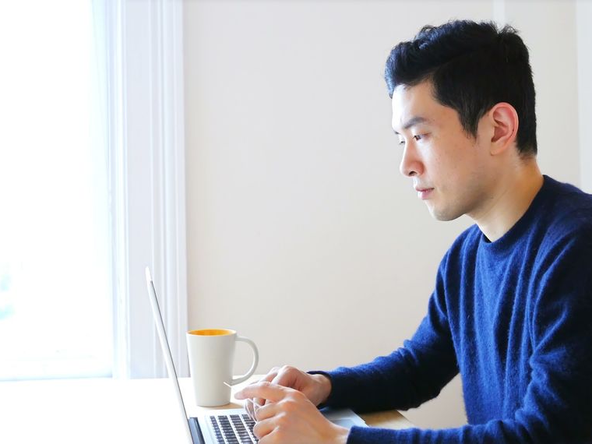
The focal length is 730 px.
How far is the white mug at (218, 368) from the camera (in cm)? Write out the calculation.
Edges: (222, 329), (222, 406)
True size ≈ 12.9 cm
Size in pixels = 406 − 329 = 77 px
Distance = focal length × true size / size in pixels = 730 × 12.9 / 77 = 122.3 cm
